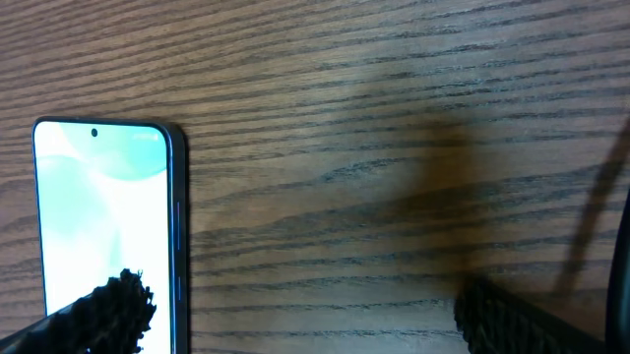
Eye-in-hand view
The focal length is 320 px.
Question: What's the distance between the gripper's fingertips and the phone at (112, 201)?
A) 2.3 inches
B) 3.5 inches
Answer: B

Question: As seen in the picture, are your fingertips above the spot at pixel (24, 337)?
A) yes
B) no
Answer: A

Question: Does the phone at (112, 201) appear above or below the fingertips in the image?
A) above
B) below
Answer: A

